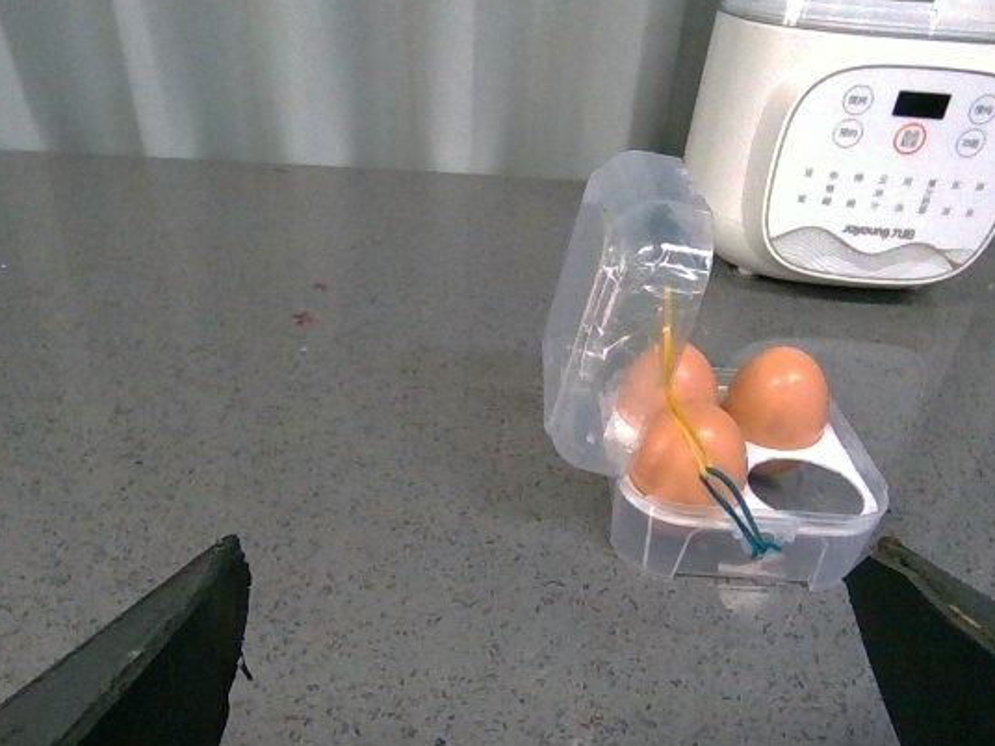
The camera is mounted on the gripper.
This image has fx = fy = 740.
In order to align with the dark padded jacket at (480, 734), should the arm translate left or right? I can't find the dark padded jacket in this picture.
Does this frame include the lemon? No.
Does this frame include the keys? No.
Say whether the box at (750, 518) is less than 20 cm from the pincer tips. Yes.
